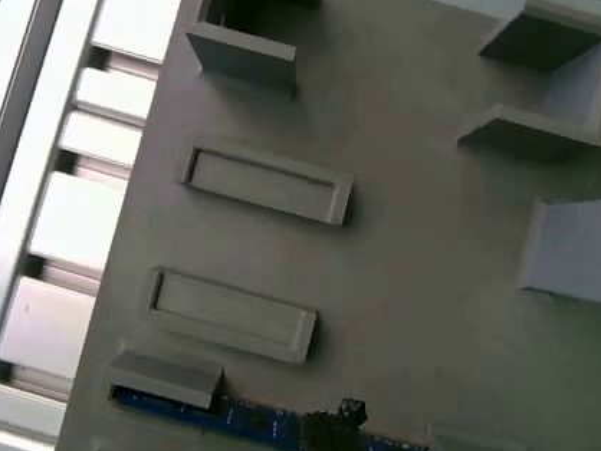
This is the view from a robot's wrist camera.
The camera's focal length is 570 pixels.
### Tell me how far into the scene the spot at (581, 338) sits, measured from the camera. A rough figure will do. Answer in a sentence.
It's roughly 0.20 metres from the lens.

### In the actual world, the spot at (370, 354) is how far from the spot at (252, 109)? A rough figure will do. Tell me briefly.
Close to 0.10 metres.

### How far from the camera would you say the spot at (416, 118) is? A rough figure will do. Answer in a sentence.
The spot at (416, 118) sits about 0.20 metres away.

